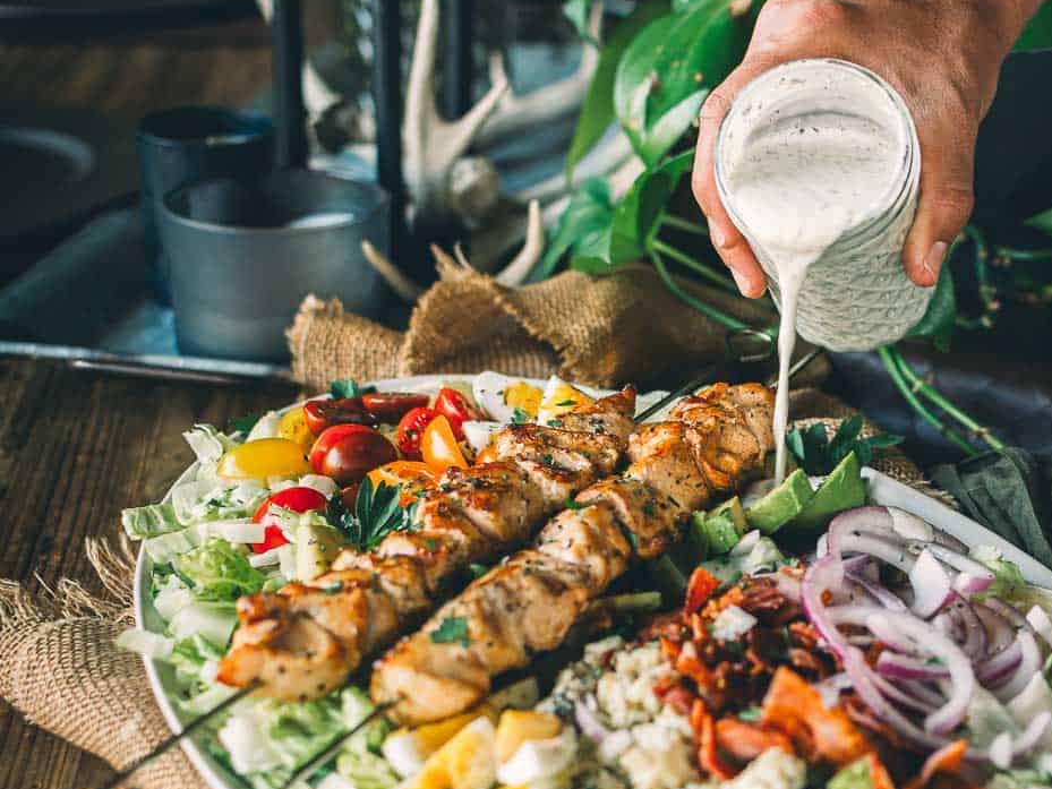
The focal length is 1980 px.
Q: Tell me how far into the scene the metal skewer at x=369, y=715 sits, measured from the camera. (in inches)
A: 25.0 inches
